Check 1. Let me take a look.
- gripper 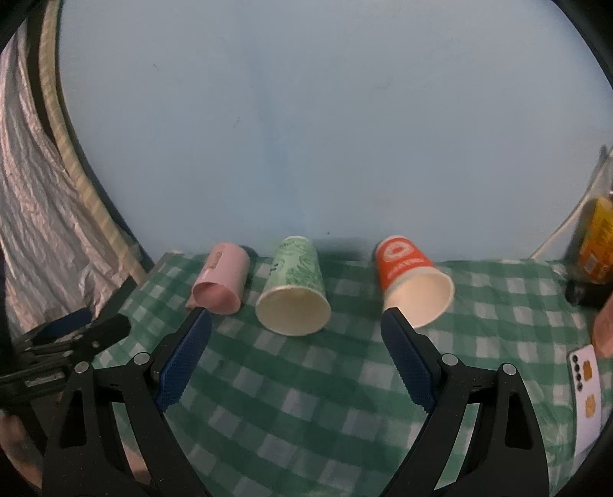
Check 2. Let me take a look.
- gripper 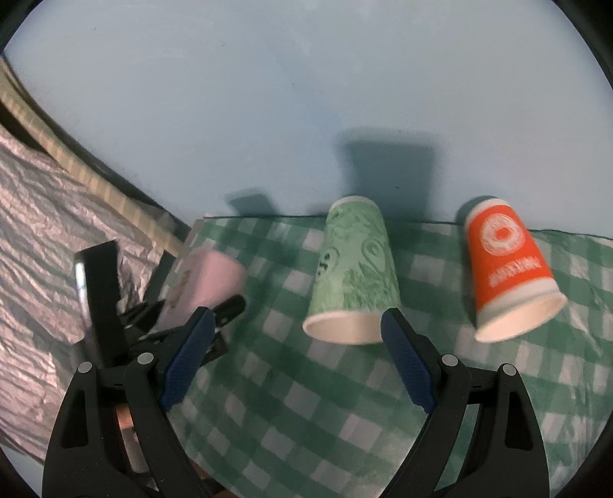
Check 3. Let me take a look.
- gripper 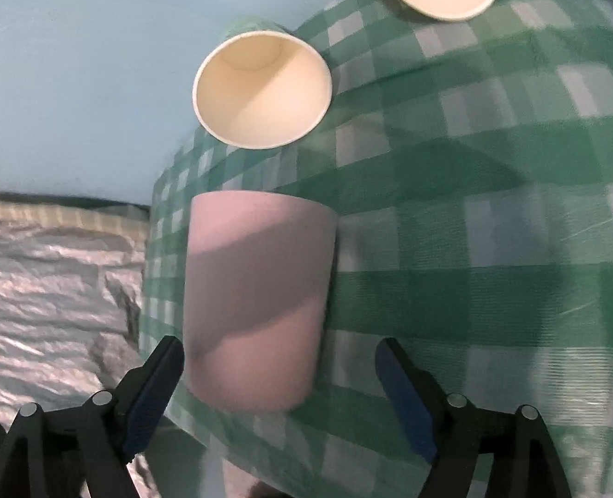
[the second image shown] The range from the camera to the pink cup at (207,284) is 17 centimetres.
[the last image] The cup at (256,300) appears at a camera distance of 11 centimetres.
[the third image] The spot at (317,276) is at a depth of 13 centimetres.
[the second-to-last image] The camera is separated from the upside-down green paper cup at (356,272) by 16 centimetres.
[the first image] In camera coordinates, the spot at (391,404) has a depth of 20 centimetres.
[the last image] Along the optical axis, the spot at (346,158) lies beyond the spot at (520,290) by 8 centimetres.
